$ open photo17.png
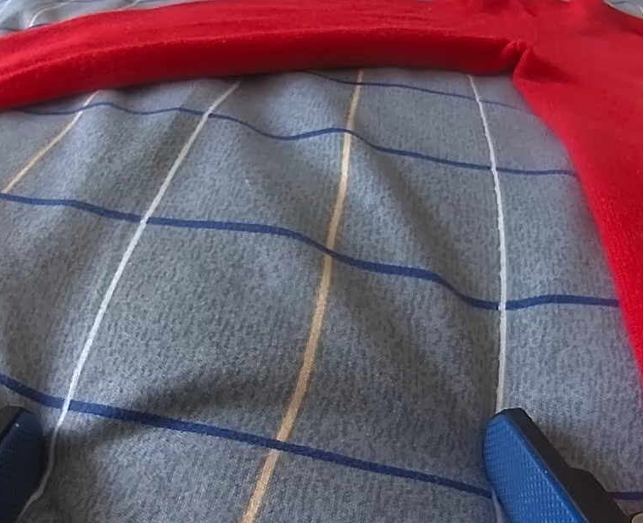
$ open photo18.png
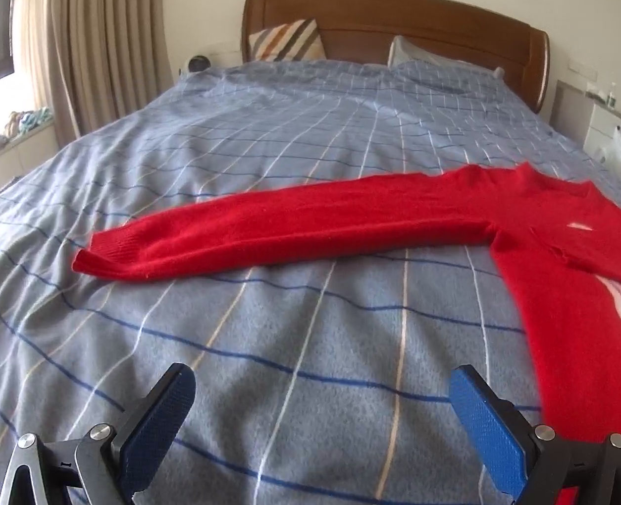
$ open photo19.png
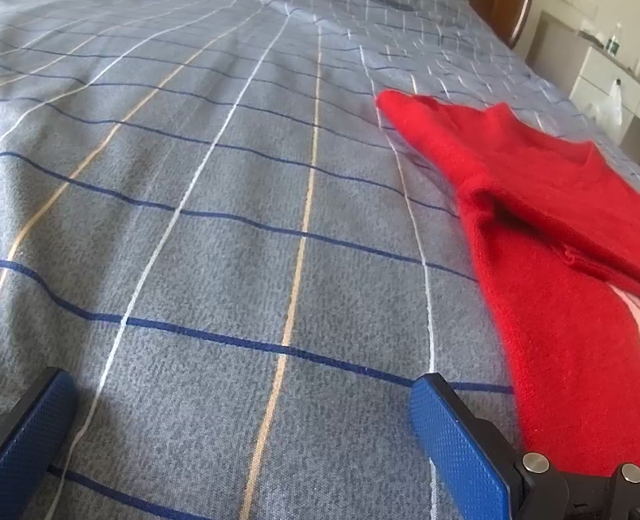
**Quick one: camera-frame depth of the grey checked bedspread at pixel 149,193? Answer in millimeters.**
145 mm.

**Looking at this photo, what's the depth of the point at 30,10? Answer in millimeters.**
303 mm.

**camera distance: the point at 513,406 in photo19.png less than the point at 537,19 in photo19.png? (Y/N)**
Y.

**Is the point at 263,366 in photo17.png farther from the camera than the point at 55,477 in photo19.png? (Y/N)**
Y.

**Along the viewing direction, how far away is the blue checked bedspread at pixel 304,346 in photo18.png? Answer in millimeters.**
149 mm.

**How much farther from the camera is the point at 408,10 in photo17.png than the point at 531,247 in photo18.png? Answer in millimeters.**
73 mm.

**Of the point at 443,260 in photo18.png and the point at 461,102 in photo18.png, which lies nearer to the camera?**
The point at 443,260 in photo18.png.

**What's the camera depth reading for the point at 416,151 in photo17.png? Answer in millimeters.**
166 mm.

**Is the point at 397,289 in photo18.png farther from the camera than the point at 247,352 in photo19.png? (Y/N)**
Y.

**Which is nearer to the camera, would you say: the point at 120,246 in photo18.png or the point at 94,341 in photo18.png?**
The point at 94,341 in photo18.png.

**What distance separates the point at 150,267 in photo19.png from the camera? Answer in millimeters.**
118 mm.

